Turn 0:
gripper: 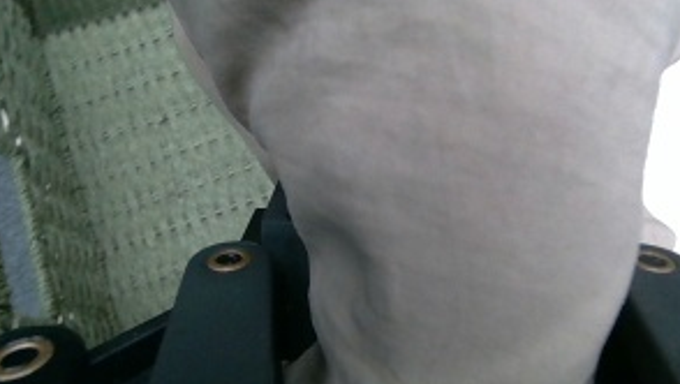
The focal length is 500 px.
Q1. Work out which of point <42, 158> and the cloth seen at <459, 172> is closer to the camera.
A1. cloth seen at <459, 172>

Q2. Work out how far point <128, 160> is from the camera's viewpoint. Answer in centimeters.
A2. 32.7

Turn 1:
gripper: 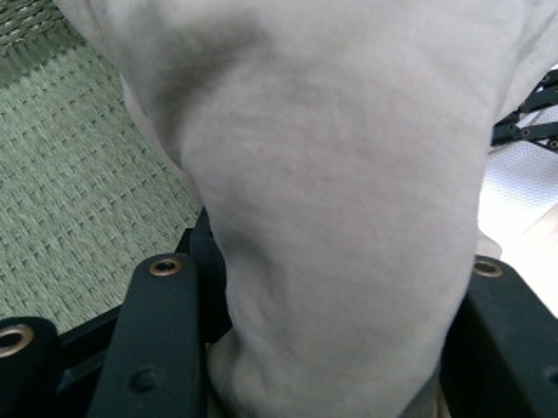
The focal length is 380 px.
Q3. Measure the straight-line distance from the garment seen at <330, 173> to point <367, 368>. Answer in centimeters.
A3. 3.4

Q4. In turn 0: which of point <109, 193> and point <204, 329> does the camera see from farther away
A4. point <109, 193>

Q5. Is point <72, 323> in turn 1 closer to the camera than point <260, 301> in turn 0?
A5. nope

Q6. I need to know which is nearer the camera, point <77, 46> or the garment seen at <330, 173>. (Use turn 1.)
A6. garment seen at <330, 173>

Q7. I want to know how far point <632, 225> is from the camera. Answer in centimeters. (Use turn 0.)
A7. 6.2

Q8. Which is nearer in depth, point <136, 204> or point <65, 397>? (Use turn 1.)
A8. point <65, 397>

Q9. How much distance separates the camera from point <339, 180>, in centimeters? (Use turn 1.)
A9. 5.7

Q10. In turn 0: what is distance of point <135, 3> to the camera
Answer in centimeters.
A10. 35.1

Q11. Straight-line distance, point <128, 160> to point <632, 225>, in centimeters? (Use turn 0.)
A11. 31.6

